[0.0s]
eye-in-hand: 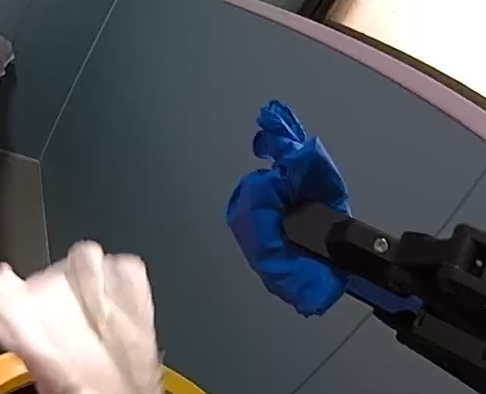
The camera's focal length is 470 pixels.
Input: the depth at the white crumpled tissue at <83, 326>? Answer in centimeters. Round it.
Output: 12cm.
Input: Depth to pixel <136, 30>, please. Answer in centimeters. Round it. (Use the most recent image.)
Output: 127cm.
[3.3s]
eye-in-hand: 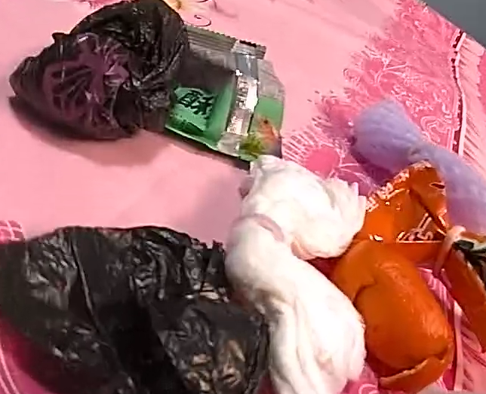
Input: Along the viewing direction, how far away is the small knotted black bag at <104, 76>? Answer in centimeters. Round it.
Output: 18cm.
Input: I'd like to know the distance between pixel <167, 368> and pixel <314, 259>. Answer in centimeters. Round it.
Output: 11cm.
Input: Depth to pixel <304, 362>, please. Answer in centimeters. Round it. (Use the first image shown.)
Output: 47cm.
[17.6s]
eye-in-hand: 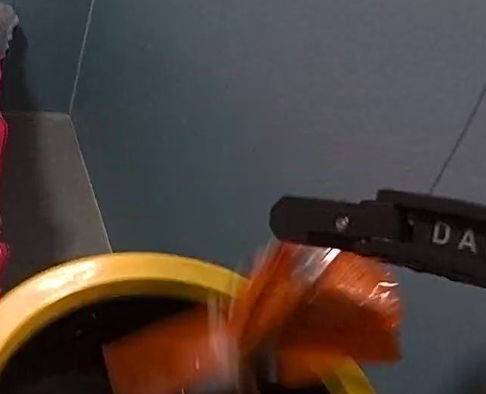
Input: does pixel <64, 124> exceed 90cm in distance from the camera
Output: Yes.
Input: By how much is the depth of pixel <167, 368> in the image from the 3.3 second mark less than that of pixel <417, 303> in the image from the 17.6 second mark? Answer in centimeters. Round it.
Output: 28cm.
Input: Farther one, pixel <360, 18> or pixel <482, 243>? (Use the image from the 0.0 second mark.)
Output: Pixel <360, 18>.
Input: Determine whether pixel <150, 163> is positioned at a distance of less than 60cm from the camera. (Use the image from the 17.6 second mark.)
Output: No.
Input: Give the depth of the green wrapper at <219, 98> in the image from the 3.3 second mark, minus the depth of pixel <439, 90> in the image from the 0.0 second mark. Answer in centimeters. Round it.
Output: -21cm.
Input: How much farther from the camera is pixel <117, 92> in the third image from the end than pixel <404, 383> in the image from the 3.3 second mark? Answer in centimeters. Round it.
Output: 105cm.
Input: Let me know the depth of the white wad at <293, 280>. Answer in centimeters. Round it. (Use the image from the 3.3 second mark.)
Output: 16cm.
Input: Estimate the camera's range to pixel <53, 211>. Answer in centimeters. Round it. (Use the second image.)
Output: 17cm.
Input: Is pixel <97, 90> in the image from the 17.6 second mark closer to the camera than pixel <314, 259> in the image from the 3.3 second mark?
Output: No.
